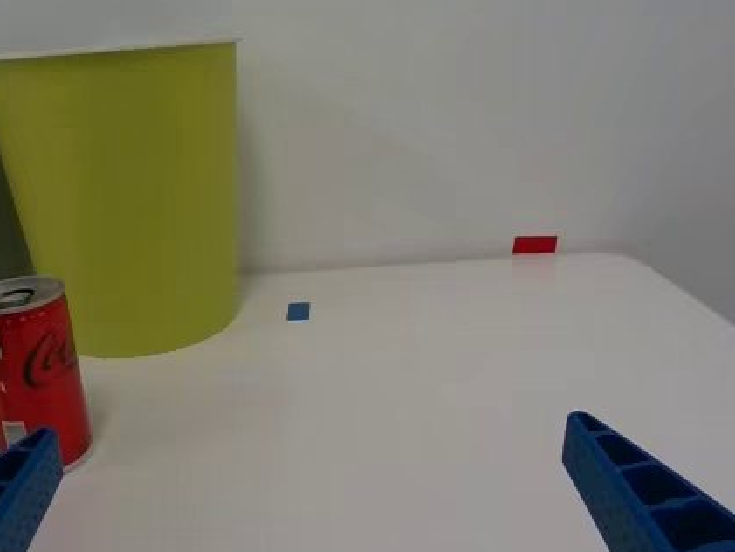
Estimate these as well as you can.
From the image, the width of the light green bin is estimated at 17.1 centimeters.
Ranking the red can and the light green bin by depth, the farther comes out as the light green bin.
